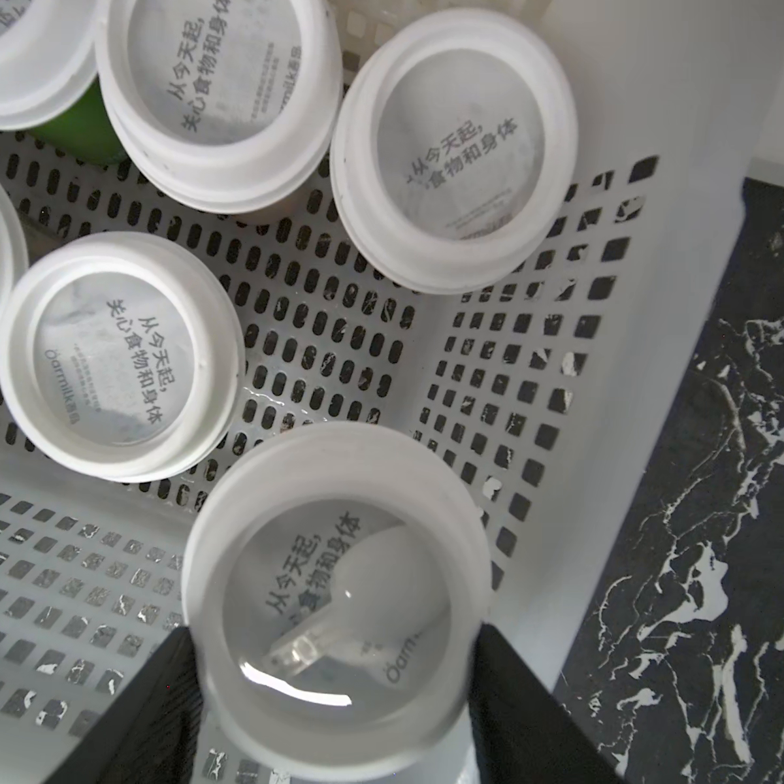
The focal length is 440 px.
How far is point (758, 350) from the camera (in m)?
0.217
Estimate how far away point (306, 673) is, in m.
0.097
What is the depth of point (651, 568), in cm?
22.7
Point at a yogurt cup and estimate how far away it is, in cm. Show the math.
Position in the image: (456, 123)
Edge pixels: (342, 107), (565, 193)
Span in the image = √((565 − 342)² + (193 − 107)²) = 239 px
Physical span ≈ 6.8 cm
Distance = focal length × physical span ÷ span in the image = 440 × 6.8 ÷ 239 = 12.5 cm
